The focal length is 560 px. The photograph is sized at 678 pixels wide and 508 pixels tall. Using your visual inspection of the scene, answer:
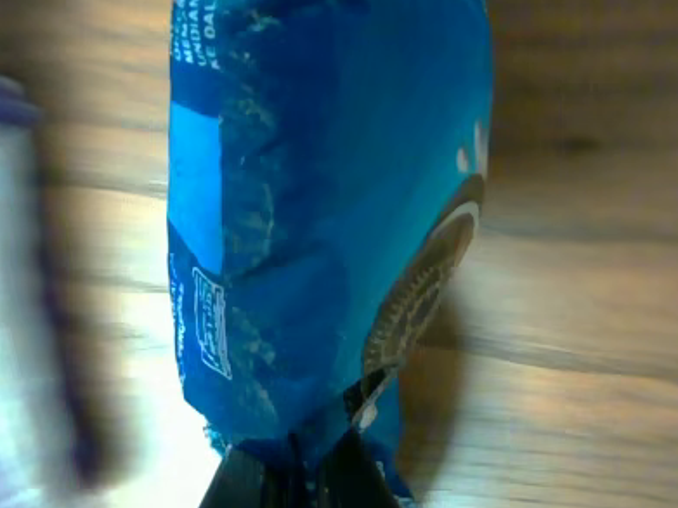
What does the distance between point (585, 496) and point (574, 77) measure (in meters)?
0.097

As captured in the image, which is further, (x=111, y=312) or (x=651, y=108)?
(x=111, y=312)

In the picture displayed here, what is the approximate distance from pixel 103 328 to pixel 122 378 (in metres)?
0.016

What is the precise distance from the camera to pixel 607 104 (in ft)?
0.339

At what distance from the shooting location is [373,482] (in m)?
0.067

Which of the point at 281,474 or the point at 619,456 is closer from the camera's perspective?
the point at 281,474

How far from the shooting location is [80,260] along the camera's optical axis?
0.438ft

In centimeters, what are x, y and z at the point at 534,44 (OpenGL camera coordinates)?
(3.4, 3.7, -10.1)

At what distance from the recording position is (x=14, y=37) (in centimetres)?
11.2

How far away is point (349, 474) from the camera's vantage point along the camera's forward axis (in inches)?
2.71

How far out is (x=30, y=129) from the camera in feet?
0.395

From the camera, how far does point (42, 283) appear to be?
0.138 meters

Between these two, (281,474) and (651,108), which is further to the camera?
(651,108)

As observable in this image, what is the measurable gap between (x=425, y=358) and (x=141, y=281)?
0.070m

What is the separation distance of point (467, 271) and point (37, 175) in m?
0.100

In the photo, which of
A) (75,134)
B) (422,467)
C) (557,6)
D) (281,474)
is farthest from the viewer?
(422,467)

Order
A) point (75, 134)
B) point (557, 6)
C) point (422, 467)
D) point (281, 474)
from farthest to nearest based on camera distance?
point (422, 467) > point (75, 134) > point (557, 6) > point (281, 474)

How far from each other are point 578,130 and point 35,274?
128 millimetres

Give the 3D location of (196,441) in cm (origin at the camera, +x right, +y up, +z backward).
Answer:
(-3.9, -5.1, -15.2)

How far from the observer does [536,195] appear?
0.112m

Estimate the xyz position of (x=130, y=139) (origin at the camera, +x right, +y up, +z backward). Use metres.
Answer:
(-0.046, 0.025, -0.119)

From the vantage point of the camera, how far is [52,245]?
0.133 metres

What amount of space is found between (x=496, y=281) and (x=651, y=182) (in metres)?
0.033
